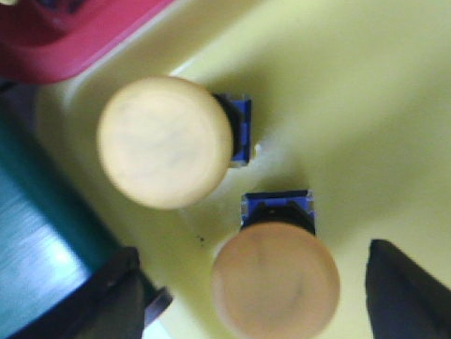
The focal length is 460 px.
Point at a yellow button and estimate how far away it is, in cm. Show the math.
Position in the image: (165, 140)
Edges: (97, 143), (232, 143)
Size in the image = 232 - 97 = 135 px
True size ~ 3.9 cm
Distance from the camera = focal length * true size / size in the image = 460 * 3.9 / 135 = 13.3 cm
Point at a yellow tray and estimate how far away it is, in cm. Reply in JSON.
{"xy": [392, 60], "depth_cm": 19.9}
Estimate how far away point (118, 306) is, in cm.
9.4
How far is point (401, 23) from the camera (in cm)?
19.7
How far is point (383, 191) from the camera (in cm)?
20.5
